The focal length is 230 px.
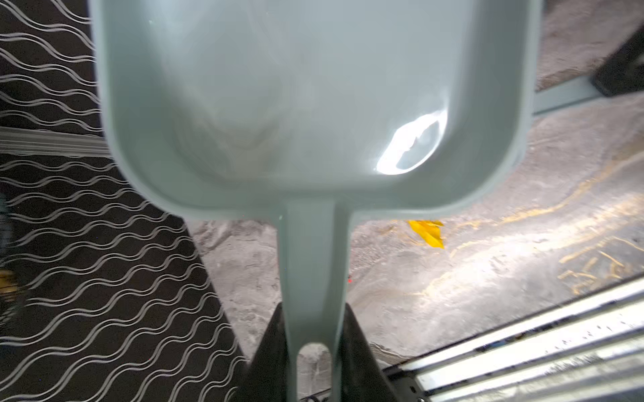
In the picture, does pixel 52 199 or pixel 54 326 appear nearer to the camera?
pixel 54 326

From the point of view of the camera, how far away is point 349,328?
0.07m

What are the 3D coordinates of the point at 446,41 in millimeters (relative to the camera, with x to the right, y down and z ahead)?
(35, -37, 60)

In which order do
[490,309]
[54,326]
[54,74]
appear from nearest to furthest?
[490,309], [54,326], [54,74]

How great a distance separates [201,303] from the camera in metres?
0.57

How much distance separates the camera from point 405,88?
0.210ft

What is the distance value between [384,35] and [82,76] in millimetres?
681

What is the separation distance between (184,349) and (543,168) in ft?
2.27

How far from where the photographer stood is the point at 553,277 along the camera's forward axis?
10.37 inches

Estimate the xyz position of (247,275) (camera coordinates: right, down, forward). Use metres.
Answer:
(-0.153, 0.177, 0.492)

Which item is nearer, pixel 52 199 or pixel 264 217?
pixel 264 217

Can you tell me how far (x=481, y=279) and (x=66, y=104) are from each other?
0.84m

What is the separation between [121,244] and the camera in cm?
51.9

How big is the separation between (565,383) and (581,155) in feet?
0.80

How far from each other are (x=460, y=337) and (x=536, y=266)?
130mm

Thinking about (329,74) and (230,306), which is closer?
(329,74)

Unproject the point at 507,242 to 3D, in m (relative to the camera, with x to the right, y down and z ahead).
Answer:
(0.239, 0.062, 0.281)

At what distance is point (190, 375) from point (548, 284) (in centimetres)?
63.3

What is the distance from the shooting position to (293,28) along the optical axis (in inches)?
2.48

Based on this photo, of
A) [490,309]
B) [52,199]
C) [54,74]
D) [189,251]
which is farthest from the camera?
[189,251]

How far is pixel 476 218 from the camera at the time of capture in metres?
0.29

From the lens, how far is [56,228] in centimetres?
45.2

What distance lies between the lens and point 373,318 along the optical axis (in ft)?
1.20
